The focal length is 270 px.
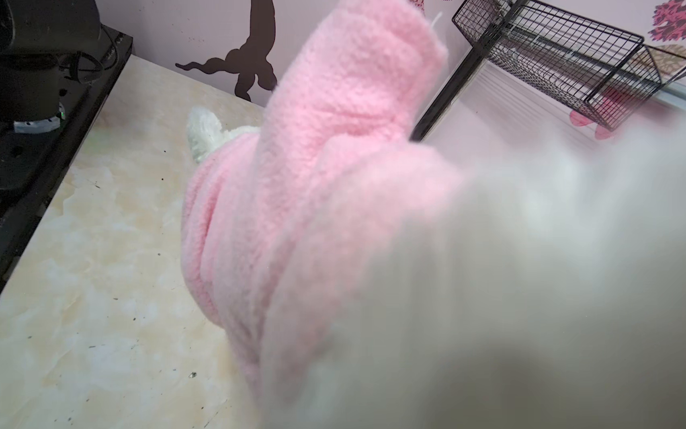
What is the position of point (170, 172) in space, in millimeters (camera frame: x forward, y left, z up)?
(318, 207, 48)

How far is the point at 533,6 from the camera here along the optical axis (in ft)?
2.060

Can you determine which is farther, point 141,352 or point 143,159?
point 143,159

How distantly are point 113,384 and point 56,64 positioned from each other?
26.5cm

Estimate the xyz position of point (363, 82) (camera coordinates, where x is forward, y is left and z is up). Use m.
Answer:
(0.070, -0.005, 0.033)

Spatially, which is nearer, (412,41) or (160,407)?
(412,41)

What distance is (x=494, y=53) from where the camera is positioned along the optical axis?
0.673 metres

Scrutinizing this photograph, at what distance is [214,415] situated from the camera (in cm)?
19.7

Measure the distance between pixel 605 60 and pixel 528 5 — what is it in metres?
0.241

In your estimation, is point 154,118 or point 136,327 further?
point 154,118

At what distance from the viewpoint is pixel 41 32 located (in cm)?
19.7

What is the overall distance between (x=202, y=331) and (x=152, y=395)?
0.048 meters

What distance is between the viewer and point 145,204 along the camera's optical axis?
0.273m

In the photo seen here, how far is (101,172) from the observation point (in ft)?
0.885

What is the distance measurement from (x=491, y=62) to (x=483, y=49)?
5.7cm

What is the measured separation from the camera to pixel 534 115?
627 millimetres

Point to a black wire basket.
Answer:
(554,51)

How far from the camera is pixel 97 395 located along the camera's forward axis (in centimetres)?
17.1
